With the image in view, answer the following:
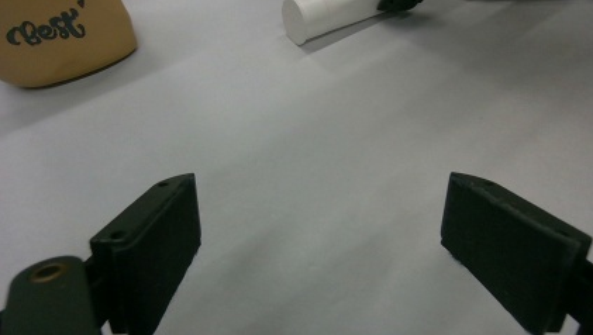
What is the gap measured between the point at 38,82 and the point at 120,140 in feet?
0.210

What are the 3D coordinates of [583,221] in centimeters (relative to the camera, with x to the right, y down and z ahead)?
(12.2, 2.3, 12.9)

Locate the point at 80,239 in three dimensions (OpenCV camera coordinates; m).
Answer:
(-0.090, 0.030, 0.127)

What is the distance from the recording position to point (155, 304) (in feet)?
0.227

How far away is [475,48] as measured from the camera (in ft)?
0.645

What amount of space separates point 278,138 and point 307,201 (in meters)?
0.039

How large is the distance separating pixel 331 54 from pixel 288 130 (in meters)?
0.069

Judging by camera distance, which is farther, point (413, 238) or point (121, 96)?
point (121, 96)

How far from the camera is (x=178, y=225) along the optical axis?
0.080m

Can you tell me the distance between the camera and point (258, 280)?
0.385 ft

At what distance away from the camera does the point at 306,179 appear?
0.468 ft

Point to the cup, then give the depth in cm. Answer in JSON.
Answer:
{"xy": [62, 38], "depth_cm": 15.7}

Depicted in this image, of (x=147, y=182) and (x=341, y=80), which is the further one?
(x=341, y=80)

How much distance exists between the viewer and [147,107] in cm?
16.9

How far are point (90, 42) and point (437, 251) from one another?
20.3 centimetres

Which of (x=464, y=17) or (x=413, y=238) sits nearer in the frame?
(x=413, y=238)

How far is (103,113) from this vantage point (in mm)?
167

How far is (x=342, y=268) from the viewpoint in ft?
0.393
